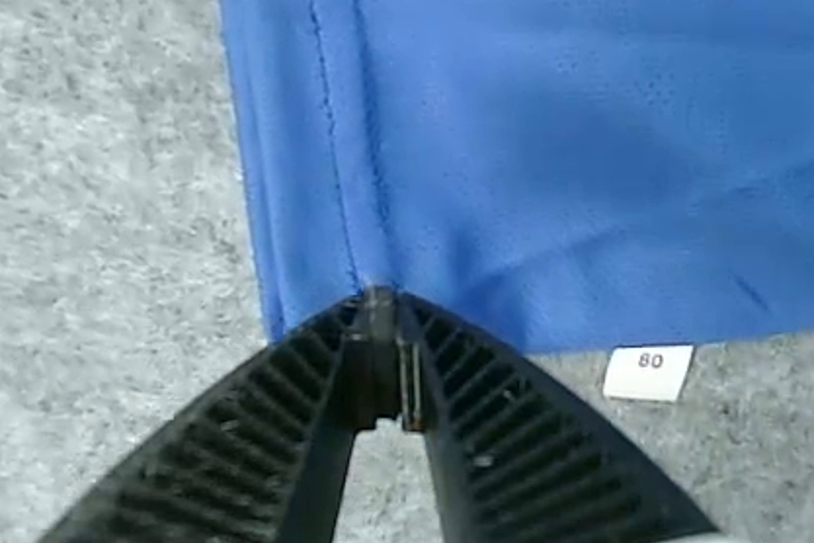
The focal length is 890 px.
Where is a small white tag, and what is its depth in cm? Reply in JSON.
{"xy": [647, 374], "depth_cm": 16.3}
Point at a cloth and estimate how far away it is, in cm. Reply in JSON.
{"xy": [652, 22], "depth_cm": 14.5}
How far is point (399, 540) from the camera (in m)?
0.176
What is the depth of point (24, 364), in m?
0.172
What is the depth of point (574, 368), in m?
0.165
